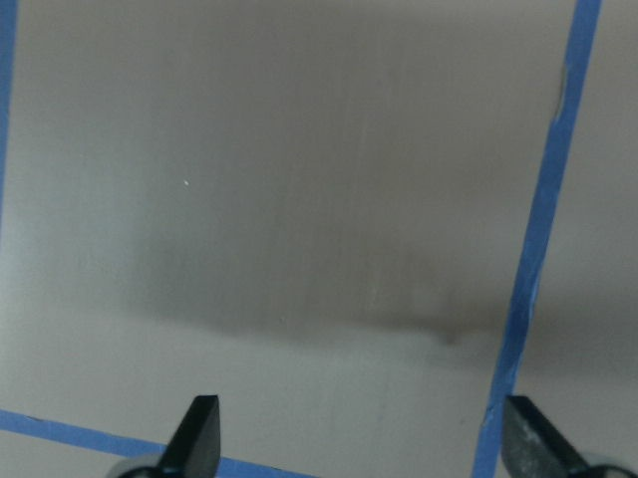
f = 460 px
The range from the camera to the surface at 192,195 is 20.6 cm.
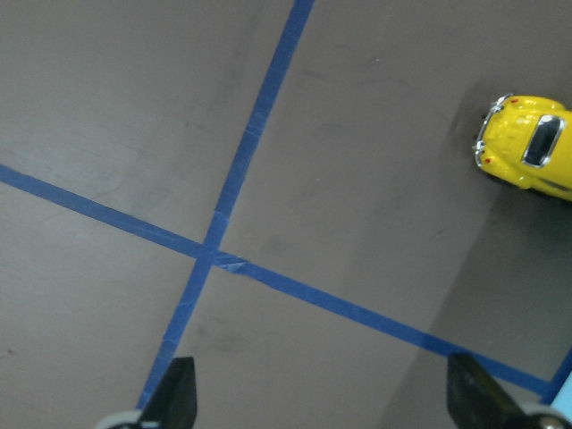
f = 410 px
The range from the camera to the surface at 365,322 is 25.7 cm.
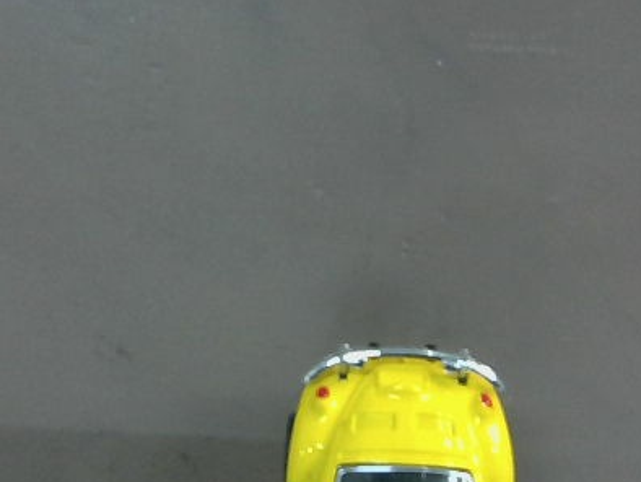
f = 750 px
The range from the camera to the surface at 189,119 is 18.5 cm.
